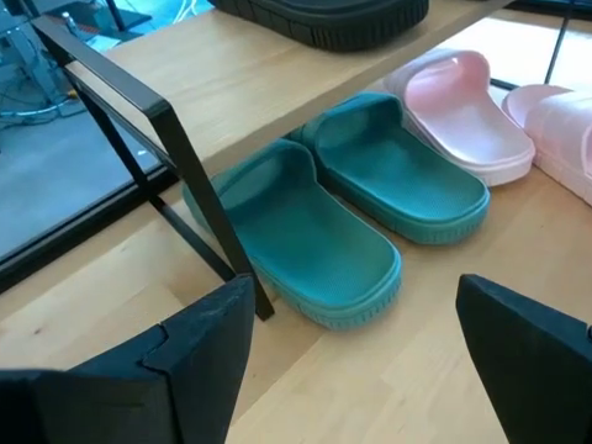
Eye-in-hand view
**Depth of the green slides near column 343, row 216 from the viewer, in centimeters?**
32.0 centimeters

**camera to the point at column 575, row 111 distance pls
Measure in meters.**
0.330 meters

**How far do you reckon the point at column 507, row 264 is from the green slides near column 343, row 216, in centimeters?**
12.9 centimeters

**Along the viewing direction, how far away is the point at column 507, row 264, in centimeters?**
29.4 centimeters

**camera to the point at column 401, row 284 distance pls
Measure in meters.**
0.298 meters

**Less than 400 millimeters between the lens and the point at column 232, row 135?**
Yep

